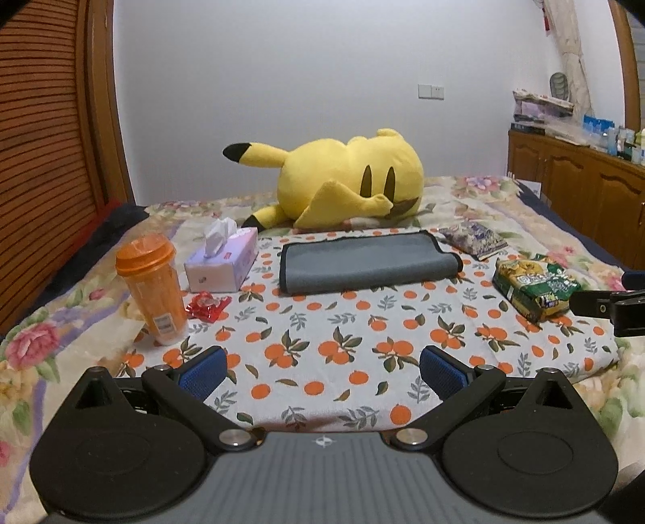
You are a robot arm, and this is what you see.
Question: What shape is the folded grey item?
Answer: Flat and roughly rectangular

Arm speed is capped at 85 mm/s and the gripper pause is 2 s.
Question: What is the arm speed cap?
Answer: The arm speed is capped at 85 mm/s.

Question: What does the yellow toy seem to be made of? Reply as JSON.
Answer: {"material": "plush fabric"}

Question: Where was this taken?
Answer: It looks like a bedroom, with the items laid out on a bed.

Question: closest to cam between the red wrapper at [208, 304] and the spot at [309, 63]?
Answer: red wrapper at [208, 304]

